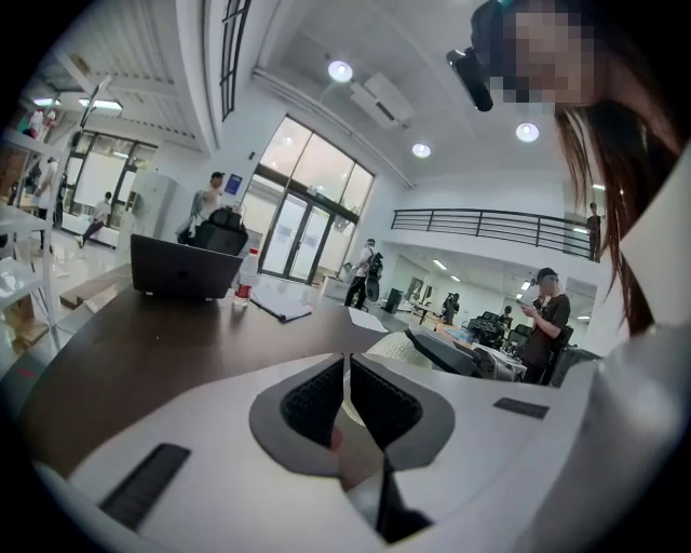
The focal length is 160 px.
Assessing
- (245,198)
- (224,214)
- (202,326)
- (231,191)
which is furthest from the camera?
(245,198)

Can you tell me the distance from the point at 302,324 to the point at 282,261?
3953 millimetres

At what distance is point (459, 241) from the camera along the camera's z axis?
383.6 centimetres

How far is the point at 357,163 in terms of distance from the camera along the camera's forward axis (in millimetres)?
4646

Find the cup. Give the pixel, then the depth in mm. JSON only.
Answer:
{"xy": [391, 349], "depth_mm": 170}

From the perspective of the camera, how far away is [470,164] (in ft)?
11.676

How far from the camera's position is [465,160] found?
11.573ft

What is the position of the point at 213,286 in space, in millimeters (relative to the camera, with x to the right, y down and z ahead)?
(-428, 39, 432)

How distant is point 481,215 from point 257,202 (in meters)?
5.668

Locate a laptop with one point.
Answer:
[178, 269]

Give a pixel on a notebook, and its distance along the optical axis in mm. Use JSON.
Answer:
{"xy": [282, 310], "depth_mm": 639}

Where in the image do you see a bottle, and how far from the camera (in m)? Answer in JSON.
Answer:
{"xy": [246, 280], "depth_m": 0.547}

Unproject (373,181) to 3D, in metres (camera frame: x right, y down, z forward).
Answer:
(0.839, -3.155, 5.105)

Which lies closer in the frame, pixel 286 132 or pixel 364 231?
pixel 286 132

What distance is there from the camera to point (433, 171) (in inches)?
179.10

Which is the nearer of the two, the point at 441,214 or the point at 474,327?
the point at 474,327

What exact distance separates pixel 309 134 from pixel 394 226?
3.976m

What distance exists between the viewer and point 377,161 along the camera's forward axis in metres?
4.689

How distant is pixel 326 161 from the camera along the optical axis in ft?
13.601

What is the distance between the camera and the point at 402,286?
6.280 metres

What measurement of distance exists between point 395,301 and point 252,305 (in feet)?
19.551
